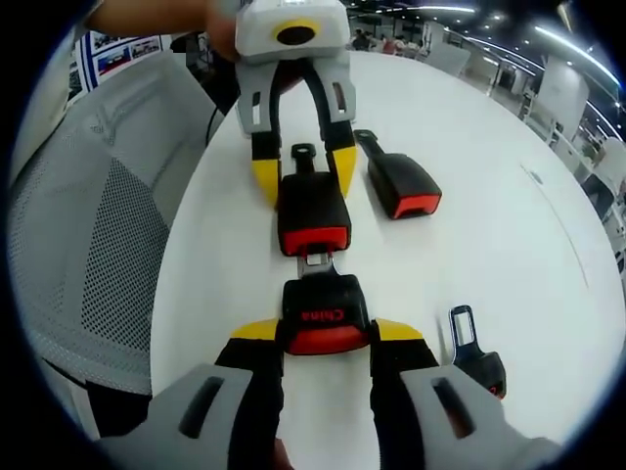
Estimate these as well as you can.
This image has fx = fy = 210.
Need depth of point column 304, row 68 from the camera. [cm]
13

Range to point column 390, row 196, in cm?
17

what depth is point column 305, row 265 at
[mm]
149

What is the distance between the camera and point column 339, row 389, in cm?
11

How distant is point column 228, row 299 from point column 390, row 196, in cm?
16

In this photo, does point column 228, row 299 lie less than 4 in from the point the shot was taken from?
no

